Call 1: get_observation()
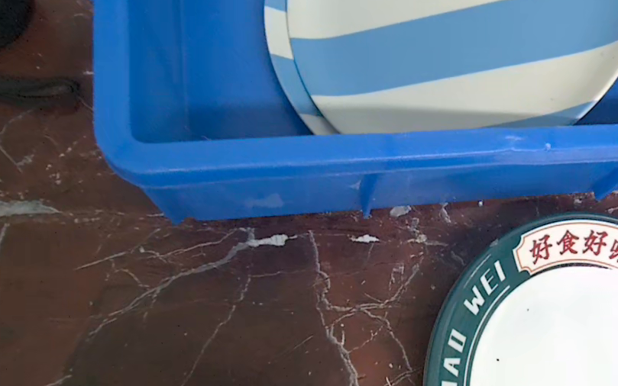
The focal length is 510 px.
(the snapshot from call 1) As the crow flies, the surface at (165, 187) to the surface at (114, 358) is 0.110 meters.
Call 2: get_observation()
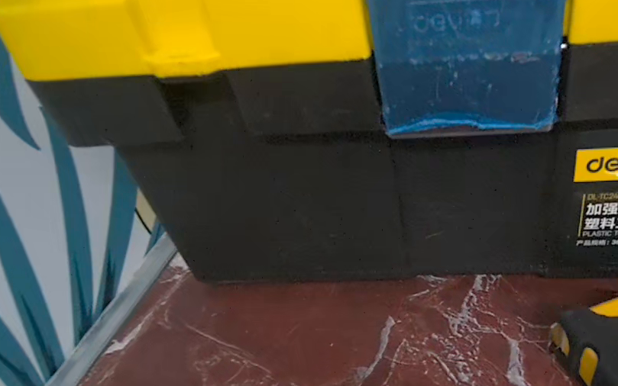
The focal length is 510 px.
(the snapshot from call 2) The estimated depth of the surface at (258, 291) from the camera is 0.306 meters.
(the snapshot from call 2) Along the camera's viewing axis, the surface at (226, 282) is 0.315 meters out.
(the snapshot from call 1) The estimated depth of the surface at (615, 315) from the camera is 0.281 meters.
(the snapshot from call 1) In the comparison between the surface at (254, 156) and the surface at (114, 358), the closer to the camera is the surface at (254, 156).
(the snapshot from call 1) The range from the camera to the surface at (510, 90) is 0.272 meters.
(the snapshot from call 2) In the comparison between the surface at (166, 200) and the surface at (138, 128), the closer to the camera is the surface at (138, 128).
